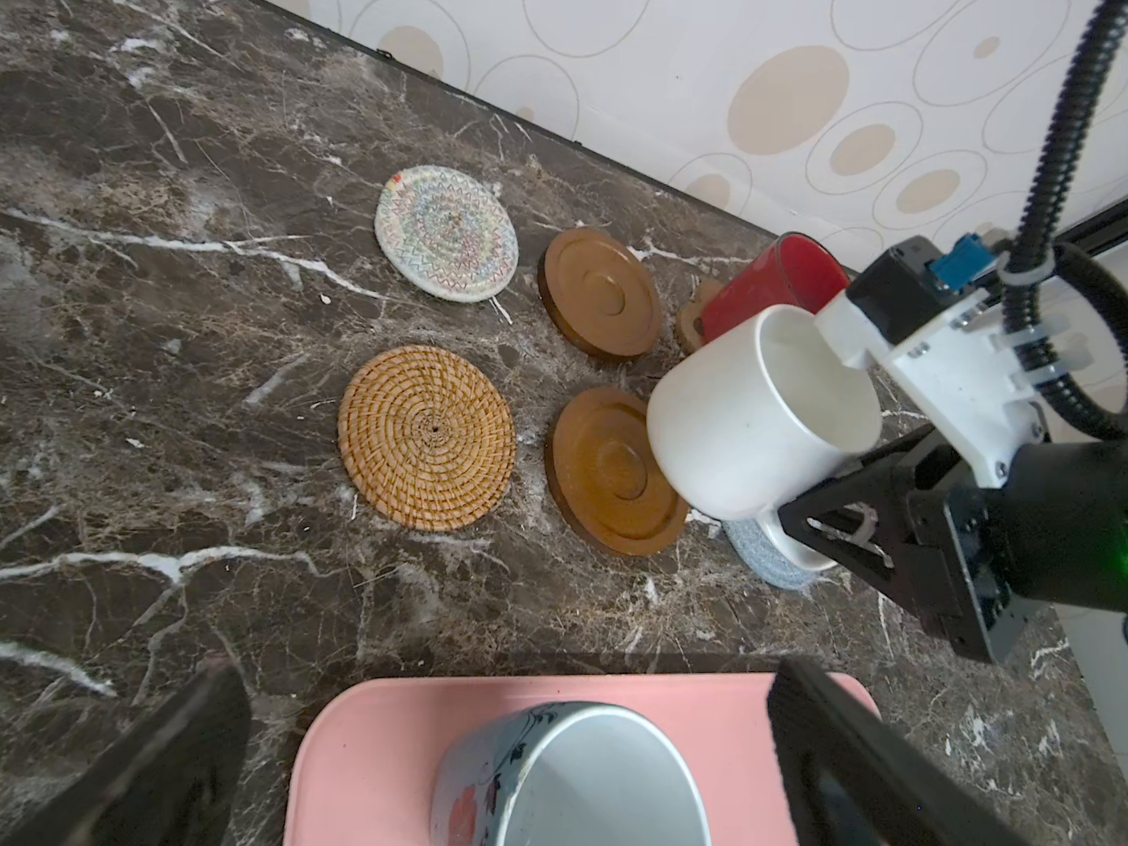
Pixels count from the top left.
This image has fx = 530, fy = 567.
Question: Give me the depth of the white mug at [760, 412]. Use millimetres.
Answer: 256 millimetres

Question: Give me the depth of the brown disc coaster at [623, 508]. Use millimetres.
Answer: 344 millimetres

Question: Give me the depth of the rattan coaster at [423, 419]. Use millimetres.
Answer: 310 millimetres

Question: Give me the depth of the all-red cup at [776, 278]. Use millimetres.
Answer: 384 millimetres

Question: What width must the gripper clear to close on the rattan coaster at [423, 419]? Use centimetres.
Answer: 10.6 centimetres

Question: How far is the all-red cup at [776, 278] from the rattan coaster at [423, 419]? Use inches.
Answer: 10.7 inches

